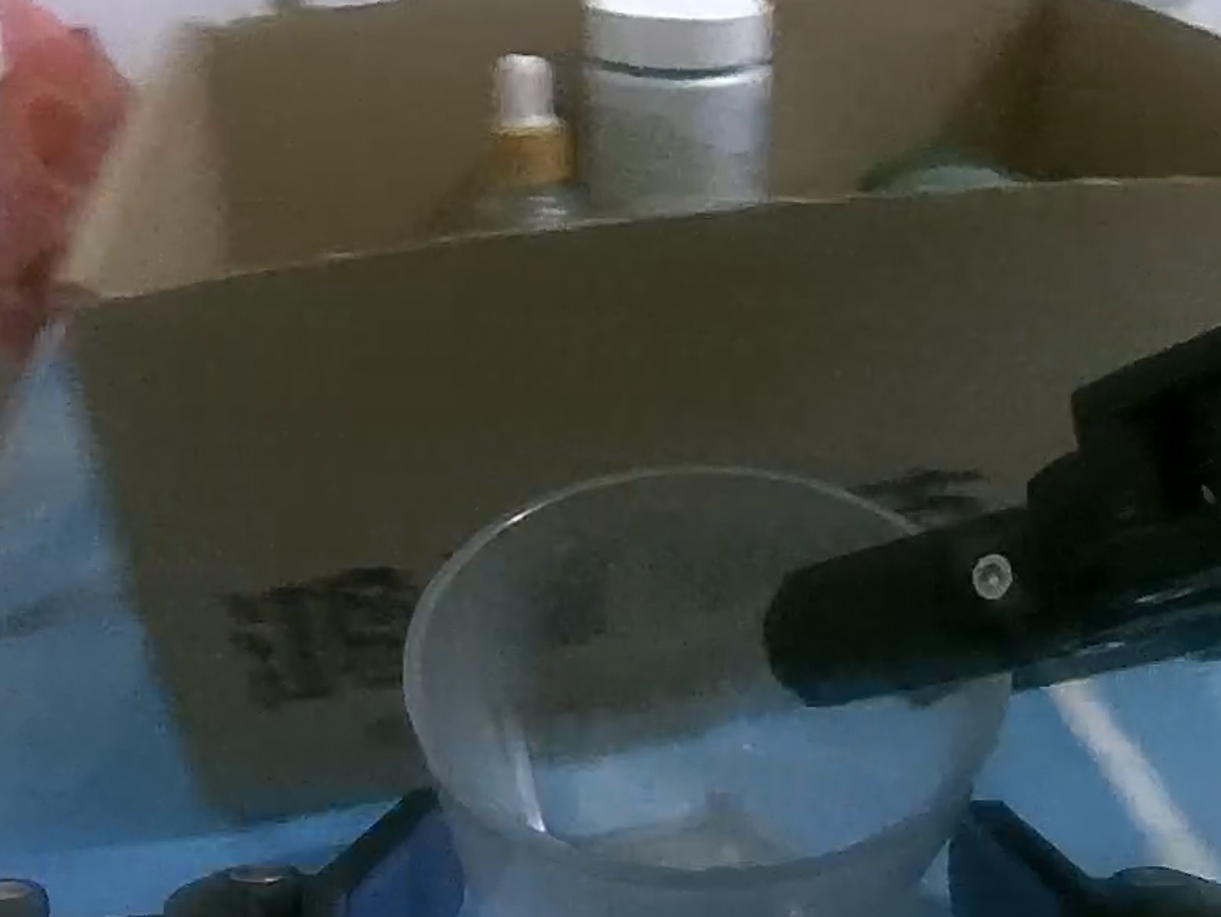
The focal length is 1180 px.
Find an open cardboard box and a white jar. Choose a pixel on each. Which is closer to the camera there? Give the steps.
Open cardboard box: pixel (549, 382), depth ≈ 17.5 cm
White jar: pixel (679, 90), depth ≈ 31.2 cm
Comparison: 17.5 < 31.2
Answer: open cardboard box
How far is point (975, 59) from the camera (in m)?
0.391
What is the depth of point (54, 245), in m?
0.952
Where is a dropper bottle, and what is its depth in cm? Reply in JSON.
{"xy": [526, 138], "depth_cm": 29.3}
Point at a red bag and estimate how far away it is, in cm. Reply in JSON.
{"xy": [21, 161], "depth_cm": 95.7}
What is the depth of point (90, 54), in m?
1.008
